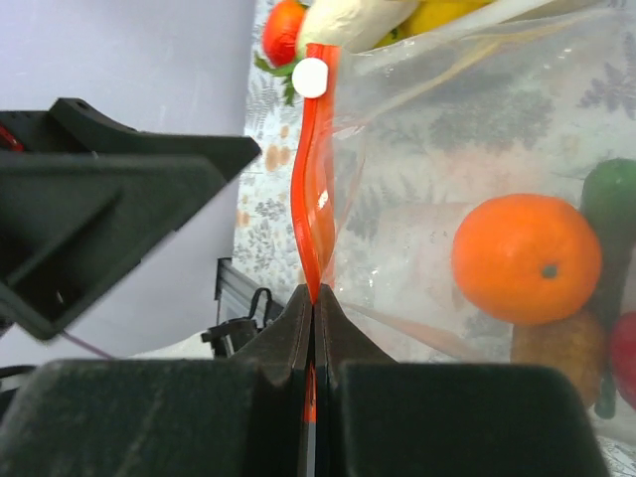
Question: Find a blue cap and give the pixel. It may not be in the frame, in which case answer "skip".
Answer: skip

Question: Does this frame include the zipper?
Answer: yes

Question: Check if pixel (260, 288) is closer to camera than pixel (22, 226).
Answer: no

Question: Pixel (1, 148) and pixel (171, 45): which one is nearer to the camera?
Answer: pixel (1, 148)

